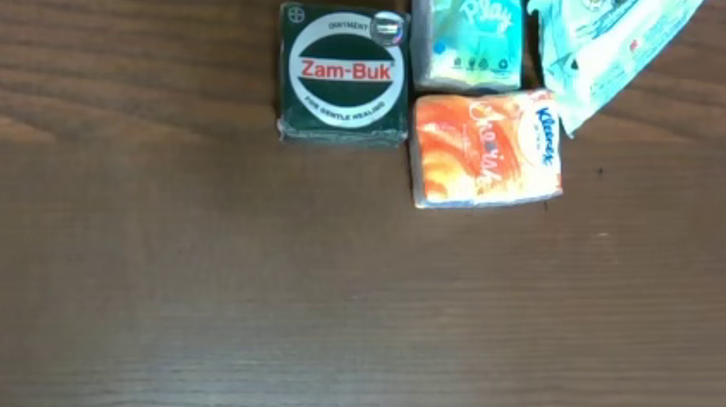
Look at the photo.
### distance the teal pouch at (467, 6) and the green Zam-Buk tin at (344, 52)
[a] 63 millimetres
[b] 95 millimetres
a

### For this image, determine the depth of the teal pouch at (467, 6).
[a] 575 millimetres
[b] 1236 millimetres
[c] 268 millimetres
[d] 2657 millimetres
c

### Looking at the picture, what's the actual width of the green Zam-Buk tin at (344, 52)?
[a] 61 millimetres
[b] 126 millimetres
a

